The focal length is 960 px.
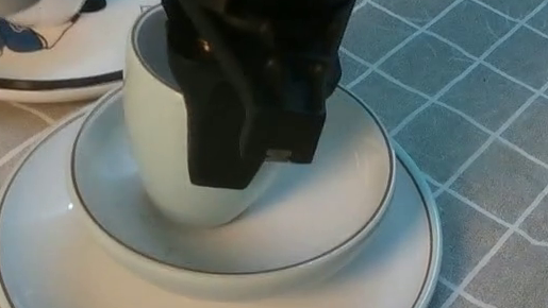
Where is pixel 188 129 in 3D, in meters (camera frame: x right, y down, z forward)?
(-0.029, -0.009, 0.337)

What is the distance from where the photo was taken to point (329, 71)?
0.984 feet

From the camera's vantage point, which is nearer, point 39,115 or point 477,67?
point 39,115

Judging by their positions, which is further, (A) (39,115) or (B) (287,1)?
(A) (39,115)

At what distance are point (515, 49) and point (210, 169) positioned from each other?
256 millimetres

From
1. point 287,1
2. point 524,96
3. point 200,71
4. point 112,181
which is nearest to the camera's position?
point 287,1

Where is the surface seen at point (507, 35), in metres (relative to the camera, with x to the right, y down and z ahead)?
(0.134, -0.069, 0.545)

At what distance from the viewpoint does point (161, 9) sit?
361 millimetres

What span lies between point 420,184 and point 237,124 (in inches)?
5.11

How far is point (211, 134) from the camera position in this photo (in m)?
0.333

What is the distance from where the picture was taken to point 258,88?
29.0cm

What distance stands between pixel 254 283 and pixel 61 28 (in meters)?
0.223

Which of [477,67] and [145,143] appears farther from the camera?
[477,67]

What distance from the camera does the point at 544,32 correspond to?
1.800 feet

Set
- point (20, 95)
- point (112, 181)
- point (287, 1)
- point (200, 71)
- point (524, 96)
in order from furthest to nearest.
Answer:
1. point (524, 96)
2. point (20, 95)
3. point (112, 181)
4. point (200, 71)
5. point (287, 1)

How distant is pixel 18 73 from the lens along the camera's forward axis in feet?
1.602

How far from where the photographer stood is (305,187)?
40.0 cm

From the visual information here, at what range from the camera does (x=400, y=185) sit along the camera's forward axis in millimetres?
431

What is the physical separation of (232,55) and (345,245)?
0.344ft

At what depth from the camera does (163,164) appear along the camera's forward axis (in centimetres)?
36.7

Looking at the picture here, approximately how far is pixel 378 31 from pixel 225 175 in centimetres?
22.0

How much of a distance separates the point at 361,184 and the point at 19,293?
136 mm

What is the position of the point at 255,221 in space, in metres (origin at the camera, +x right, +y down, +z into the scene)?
(-0.007, 0.027, 0.394)
